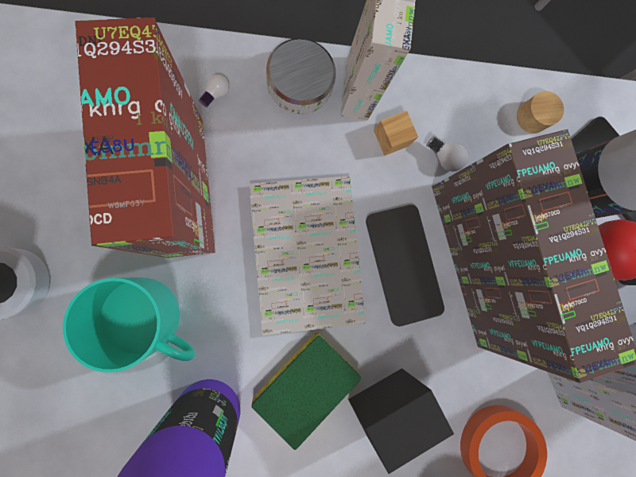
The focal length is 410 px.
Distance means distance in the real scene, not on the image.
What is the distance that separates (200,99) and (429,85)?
298mm

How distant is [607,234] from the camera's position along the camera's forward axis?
0.495 metres

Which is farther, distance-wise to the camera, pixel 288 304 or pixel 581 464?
pixel 581 464

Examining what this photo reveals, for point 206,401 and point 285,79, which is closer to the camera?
point 206,401

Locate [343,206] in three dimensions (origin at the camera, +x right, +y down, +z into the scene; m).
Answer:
(0.032, -0.040, 0.504)

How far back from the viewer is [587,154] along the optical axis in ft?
1.370

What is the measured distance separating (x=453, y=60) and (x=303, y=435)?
1.680 ft

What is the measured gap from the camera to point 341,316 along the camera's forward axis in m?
0.492

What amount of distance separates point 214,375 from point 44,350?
194 mm

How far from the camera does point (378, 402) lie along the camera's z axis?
44.3cm

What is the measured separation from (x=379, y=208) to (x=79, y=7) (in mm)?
1291

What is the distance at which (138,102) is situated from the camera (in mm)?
296

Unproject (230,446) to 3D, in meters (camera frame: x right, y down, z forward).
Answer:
(-0.080, 0.190, 0.372)

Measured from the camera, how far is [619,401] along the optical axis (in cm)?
41.6

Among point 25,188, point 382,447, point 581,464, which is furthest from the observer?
point 581,464

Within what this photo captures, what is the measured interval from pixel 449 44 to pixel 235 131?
1150 millimetres

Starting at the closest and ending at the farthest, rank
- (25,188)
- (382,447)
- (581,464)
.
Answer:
(382,447)
(25,188)
(581,464)

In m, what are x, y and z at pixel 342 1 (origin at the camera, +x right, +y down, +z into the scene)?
(0.080, -0.785, 1.351)

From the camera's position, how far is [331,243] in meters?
0.499

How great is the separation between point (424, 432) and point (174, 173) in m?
0.338

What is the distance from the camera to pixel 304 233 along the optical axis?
49.6 centimetres

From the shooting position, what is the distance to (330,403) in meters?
0.465

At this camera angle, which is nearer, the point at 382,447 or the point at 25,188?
the point at 382,447
